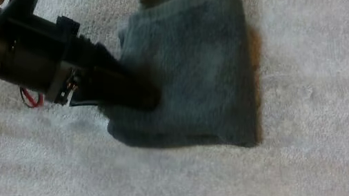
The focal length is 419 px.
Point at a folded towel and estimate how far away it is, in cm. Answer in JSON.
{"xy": [201, 52], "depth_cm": 34.2}
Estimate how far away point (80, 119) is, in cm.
39.8
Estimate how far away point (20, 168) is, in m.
0.41
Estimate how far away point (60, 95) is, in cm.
30.7
